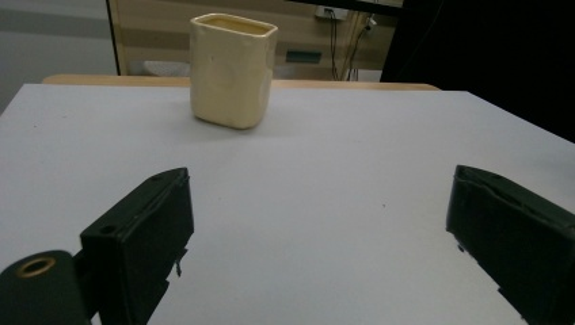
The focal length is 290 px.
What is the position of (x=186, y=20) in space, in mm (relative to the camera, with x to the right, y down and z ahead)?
(-445, -628, 1298)

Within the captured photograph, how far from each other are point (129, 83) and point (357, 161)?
0.364m

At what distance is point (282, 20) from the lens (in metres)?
1.456

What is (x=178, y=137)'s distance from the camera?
0.314 metres

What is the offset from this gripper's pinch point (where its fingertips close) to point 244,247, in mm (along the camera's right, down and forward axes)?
(-41, 55, 99)

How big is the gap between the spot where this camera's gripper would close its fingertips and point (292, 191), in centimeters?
16.1

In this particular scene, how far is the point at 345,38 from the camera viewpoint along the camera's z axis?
1.640 metres

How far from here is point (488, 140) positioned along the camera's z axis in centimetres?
45.7

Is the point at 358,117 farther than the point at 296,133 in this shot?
Yes

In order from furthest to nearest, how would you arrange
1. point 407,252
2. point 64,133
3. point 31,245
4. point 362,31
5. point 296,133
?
point 362,31 → point 296,133 → point 64,133 → point 407,252 → point 31,245

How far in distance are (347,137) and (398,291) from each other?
0.712ft

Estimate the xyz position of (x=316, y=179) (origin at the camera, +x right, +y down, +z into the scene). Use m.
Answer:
(0.030, 0.018, 0.295)

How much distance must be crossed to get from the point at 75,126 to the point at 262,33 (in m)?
0.227

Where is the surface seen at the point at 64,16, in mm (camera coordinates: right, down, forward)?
(-844, -552, 1106)

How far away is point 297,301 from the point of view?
18.4 centimetres

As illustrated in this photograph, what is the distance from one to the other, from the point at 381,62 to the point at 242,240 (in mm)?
1867

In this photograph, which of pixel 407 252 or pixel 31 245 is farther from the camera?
pixel 407 252

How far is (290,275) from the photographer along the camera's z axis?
0.198 m

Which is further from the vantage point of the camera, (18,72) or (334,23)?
(334,23)

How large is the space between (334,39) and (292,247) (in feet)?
5.272

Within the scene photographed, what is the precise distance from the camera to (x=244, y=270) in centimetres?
19.6

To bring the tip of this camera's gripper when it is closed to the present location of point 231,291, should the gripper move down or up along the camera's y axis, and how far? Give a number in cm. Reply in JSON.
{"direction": "down", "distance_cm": 7.4}

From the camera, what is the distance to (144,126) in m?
0.321

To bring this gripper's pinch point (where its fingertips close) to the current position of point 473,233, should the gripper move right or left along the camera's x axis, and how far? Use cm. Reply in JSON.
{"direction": "right", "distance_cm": 4.2}

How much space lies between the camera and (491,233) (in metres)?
0.075

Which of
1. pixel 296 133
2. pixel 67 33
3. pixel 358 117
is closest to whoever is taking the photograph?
pixel 296 133

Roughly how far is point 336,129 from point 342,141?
0.107ft
